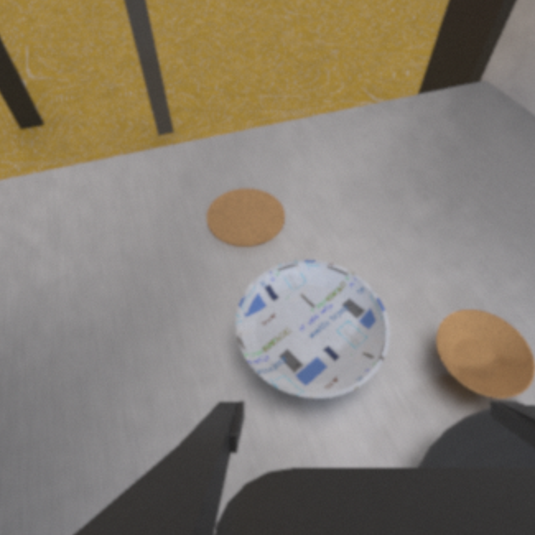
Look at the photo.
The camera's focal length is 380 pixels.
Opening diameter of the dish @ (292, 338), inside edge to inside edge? Approximately 14cm
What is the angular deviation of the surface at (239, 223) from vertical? Approximately 90°
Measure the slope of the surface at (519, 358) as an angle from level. Approximately 41°
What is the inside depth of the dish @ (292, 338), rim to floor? Approximately 2cm
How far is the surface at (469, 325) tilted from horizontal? Approximately 40°
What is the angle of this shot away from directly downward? Approximately 37°
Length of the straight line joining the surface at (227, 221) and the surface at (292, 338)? Approximately 17cm
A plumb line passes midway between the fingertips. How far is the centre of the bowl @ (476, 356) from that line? Approximately 19cm
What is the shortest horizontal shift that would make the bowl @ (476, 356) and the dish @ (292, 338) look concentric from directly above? Approximately 16cm
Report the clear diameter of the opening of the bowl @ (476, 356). Approximately 8cm
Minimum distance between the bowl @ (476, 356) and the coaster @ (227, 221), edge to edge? Approximately 20cm
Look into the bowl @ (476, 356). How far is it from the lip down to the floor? Approximately 2cm
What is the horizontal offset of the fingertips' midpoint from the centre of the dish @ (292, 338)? Approximately 13cm
